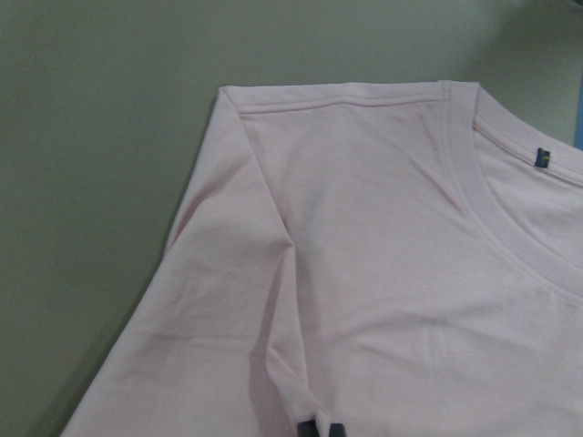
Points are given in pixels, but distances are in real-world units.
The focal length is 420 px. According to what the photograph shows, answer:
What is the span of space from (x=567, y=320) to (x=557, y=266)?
0.031m

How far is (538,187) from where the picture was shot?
0.253 metres

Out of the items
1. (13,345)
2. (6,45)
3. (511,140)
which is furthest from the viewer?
(511,140)

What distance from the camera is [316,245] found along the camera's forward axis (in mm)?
225

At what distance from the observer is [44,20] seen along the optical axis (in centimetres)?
23.4

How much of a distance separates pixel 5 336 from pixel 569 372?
285mm

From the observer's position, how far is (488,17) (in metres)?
0.278

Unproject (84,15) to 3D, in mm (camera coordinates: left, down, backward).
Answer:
(117, -116, -238)

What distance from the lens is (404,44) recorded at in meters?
0.264

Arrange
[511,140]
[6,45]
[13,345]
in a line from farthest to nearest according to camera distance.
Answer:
[511,140], [6,45], [13,345]

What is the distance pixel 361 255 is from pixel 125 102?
15.2cm

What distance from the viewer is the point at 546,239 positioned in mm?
246

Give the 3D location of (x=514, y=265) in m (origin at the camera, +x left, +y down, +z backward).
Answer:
(-0.125, 0.025, -0.239)

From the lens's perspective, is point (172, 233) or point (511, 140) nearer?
point (172, 233)

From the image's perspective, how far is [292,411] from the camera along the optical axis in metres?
0.183

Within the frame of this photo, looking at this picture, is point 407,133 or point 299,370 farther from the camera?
point 407,133

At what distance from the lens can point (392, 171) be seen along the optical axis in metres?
0.242

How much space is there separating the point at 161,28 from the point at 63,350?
0.588 feet

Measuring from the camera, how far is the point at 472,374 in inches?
8.68

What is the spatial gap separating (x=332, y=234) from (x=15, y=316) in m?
0.157

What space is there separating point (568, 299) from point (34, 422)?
279mm

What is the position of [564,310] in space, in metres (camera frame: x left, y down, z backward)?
(-0.153, 0.050, -0.237)

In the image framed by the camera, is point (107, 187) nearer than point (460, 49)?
Yes
